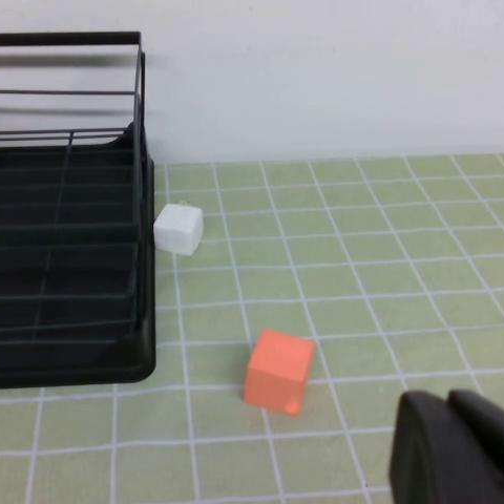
- Which is further off, the orange cube at x=278, y=371 or the white cube at x=177, y=228?
- the white cube
- Width across the orange cube at x=278, y=371, please. Use centimeters. Round it. Spell it out.
- four centimetres
- Please tell me the depth of the rack at x=12, y=41 as seen from the camera. Use centimeters. Round it. Spell it out.
- fifty-six centimetres
